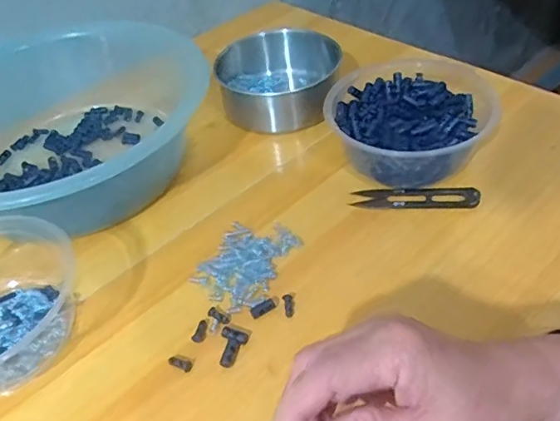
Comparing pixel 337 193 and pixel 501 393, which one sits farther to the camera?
pixel 337 193

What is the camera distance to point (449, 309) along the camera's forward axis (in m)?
0.350

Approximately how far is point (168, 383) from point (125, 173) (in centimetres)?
17.2

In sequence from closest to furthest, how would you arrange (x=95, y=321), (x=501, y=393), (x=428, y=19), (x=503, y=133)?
(x=501, y=393), (x=95, y=321), (x=503, y=133), (x=428, y=19)

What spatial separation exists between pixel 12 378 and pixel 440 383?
0.918 feet

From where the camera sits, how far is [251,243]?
0.406 metres

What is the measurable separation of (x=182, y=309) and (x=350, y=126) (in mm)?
206

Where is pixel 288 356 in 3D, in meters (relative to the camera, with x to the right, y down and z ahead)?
(0.006, 0.096, 0.340)

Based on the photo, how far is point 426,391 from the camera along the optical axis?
221 millimetres

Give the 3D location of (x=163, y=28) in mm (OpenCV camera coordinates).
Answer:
(-140, -218, 621)

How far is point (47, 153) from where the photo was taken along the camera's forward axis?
0.516 metres

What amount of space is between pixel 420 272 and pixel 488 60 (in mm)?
781

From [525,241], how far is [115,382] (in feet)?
1.009

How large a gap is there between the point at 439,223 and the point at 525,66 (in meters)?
0.748

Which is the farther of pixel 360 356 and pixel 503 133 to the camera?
pixel 503 133

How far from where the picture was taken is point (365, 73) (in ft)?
1.550

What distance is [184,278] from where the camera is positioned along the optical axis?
0.396m

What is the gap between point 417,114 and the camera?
0.441 meters

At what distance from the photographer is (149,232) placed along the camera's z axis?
435 mm

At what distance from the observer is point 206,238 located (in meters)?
0.423

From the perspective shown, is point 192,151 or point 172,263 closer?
point 172,263

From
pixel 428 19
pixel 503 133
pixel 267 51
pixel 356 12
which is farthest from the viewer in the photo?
pixel 428 19

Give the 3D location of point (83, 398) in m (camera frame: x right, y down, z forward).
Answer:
(-0.127, 0.122, 0.333)
